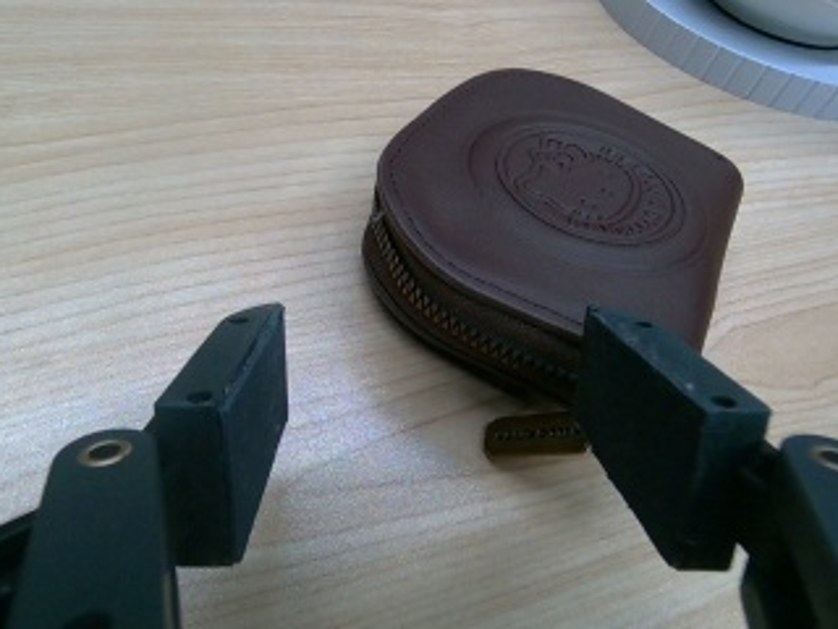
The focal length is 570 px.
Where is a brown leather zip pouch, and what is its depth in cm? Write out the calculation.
Position in the image: (553, 208)
Edges: (378, 184), (717, 286)
Span in pixels = √((717 − 378)² + (286 − 184)²) = 354 px
Physical span ≈ 8.4 cm
Distance from the camera = focal length × physical span ÷ span in pixels = 570 × 8.4 ÷ 354 = 13.5 cm
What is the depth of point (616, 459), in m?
0.088
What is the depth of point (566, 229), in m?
0.132
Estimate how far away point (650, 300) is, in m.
0.125
